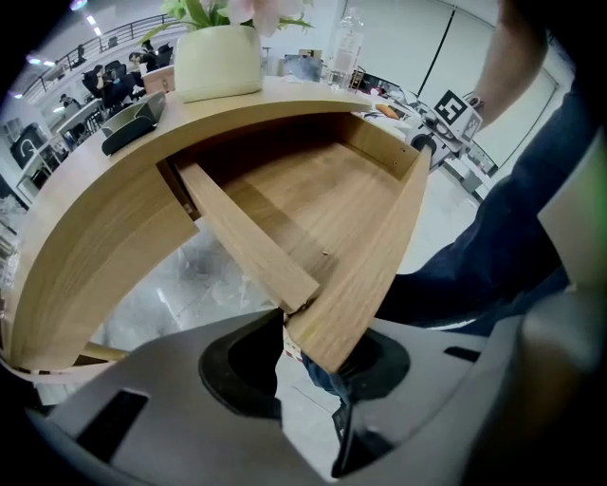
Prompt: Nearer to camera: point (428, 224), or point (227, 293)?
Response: Point (227, 293).

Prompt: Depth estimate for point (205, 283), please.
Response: 50.1 cm.

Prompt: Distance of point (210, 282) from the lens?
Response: 50.5 cm.

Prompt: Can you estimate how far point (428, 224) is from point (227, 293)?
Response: 120.7 cm.

